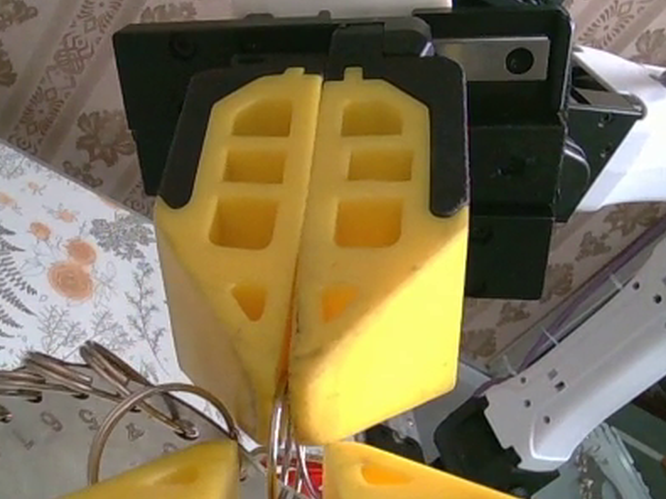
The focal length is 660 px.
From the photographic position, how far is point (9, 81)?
638 mm

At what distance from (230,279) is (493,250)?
0.084 meters

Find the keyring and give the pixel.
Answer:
(39,380)

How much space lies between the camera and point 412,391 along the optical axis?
0.105 meters

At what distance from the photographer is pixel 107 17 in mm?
612

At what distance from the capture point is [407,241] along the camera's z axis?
98mm

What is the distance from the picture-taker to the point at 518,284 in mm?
164

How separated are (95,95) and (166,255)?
61.8cm

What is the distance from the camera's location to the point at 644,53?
0.703 meters

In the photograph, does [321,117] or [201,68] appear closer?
[321,117]

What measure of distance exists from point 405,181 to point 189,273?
0.120 ft

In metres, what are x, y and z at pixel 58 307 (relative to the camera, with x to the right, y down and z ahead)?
(-0.218, 0.046, 0.505)

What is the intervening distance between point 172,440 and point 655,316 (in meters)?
0.424

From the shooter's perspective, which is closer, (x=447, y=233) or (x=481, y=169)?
(x=447, y=233)

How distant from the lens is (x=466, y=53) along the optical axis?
0.147m

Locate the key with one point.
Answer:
[279, 496]

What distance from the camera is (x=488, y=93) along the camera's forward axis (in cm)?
15.1

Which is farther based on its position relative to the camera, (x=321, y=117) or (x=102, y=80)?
(x=102, y=80)

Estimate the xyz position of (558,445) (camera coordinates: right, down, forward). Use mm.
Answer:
(166, 145, 506)
